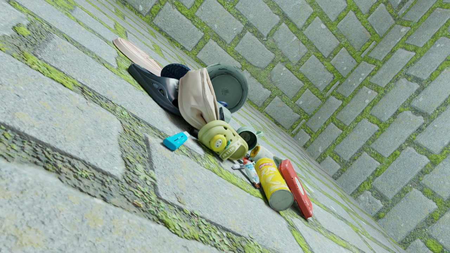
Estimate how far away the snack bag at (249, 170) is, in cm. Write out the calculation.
Edge pixels: (244, 156), (259, 187)
Actual size parallel to the image plane ≈ 10.3 cm
Apparent size = √((259 − 244)² + (187 − 156)²) = 34 px
Focal length ≈ 320 px
Depth = focal length × actual size ÷ apparent size = 320 × 10.3 ÷ 34 = 96.9 cm
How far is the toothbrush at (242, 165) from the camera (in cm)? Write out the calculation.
Edge pixels: (231, 167), (255, 164)
Actual size parallel to the image plane ≈ 7.5 cm
Apparent size = √((255 − 231)² + (167 − 164)²) = 24 px
Depth = focal length × actual size ÷ apparent size = 320 × 7.5 ÷ 24 = 100.0 cm
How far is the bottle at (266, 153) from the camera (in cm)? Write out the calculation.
Edge pixels: (251, 150), (278, 167)
Actual size parallel to the image plane ≈ 12.2 cm
Apparent size = √((278 − 251)² + (167 − 150)²) = 32 px
Depth = focal length × actual size ÷ apparent size = 320 × 12.2 ÷ 32 = 122.0 cm
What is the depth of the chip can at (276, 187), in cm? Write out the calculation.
Edge pixels: (259, 158), (285, 210)
Actual size parallel to the image plane ≈ 17.4 cm
Apparent size = √((285 − 259)² + (210 − 158)²) = 58 px
Depth = focal length × actual size ÷ apparent size = 320 × 17.4 ÷ 58 = 96.0 cm
